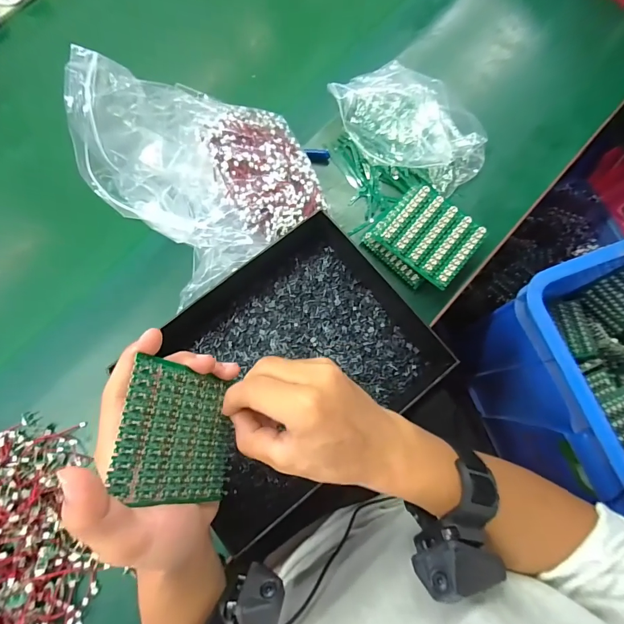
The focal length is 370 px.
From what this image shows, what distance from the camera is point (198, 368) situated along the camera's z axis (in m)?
0.248

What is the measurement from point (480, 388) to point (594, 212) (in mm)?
518

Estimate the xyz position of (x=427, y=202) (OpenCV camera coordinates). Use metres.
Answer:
(0.123, -0.116, 0.395)

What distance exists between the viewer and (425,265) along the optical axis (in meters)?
0.381

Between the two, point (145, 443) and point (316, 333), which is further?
point (316, 333)

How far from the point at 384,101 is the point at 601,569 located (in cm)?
48.1

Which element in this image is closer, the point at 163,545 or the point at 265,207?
the point at 163,545

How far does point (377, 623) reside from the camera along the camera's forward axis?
0.291m

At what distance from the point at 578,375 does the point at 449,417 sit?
193mm

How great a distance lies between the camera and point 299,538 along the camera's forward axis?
1.656 feet

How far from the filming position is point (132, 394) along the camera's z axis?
0.211 meters

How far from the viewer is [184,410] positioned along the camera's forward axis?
240mm

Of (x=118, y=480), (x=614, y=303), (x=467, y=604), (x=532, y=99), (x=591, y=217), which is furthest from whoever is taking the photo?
(x=591, y=217)

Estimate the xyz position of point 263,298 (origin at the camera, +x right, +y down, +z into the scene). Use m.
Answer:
(-0.048, -0.014, 0.368)

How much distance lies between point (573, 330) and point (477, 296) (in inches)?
10.23

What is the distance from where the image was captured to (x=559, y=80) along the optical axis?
489 millimetres

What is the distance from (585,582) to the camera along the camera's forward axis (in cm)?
26.0

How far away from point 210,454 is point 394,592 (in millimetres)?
203

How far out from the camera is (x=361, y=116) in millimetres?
442

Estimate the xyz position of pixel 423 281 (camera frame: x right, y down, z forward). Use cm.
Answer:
(11.8, -3.2, 39.5)

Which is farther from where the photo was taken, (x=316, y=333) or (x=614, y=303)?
(x=614, y=303)

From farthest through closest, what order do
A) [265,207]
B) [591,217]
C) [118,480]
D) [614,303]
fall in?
1. [591,217]
2. [614,303]
3. [265,207]
4. [118,480]

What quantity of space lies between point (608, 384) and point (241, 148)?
558mm
